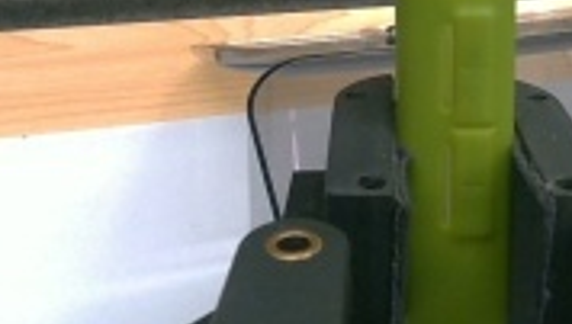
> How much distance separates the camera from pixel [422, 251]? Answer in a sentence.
The estimated depth of pixel [422, 251] from the camera is 9.1cm.
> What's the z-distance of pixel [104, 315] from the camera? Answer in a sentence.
The distance between the lens and pixel [104, 315] is 25.8cm.
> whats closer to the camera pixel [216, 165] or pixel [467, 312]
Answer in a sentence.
Pixel [216, 165] and pixel [467, 312] differ in depth, and the closer of them is pixel [467, 312].
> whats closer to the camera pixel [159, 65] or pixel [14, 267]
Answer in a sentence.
Looking at pixel [159, 65] and pixel [14, 267], the camera sits closer to pixel [14, 267].
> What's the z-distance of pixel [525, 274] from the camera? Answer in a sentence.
Along the camera's viewing axis, pixel [525, 274] is 8.4cm out.
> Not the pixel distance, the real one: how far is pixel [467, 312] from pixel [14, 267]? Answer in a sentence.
The straight-line distance between pixel [467, 312] and pixel [14, 267] is 21.5cm.
